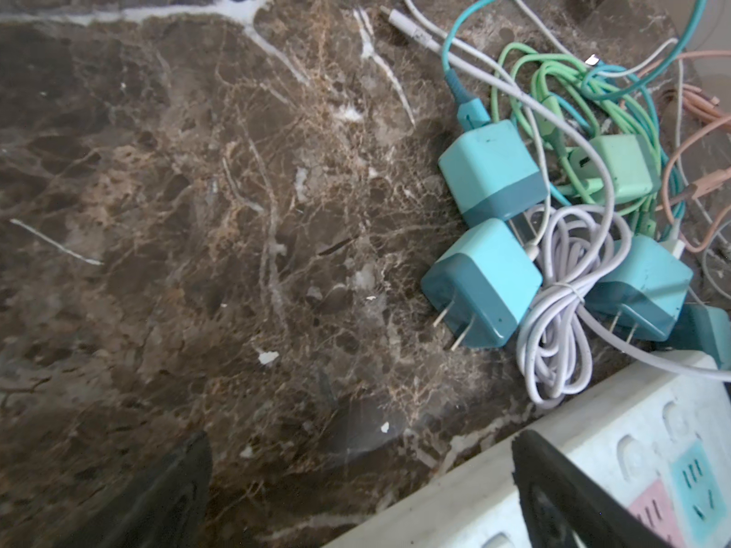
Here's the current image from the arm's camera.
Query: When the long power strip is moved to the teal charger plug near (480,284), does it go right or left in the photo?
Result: left
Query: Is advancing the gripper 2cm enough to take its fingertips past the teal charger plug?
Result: nope
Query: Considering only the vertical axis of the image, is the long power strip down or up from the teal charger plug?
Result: down
